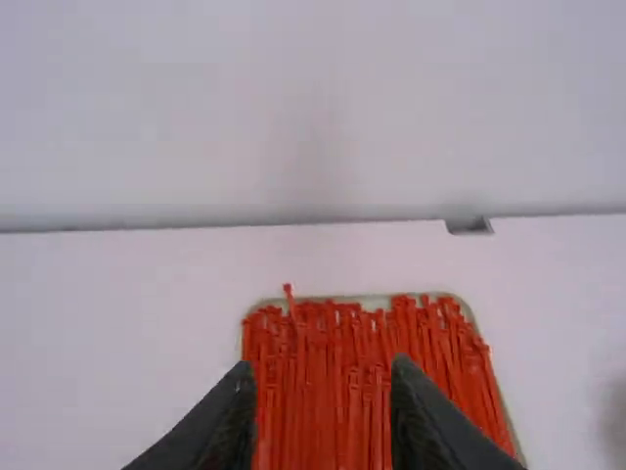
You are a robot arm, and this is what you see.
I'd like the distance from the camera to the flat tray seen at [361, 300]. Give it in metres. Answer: about 0.454 m
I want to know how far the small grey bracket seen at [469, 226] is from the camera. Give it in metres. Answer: about 0.561 m
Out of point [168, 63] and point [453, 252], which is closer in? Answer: point [168, 63]
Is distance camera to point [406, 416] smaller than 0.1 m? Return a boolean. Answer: true
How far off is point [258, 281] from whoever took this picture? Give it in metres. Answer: about 0.475 m
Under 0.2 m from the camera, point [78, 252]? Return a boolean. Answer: false
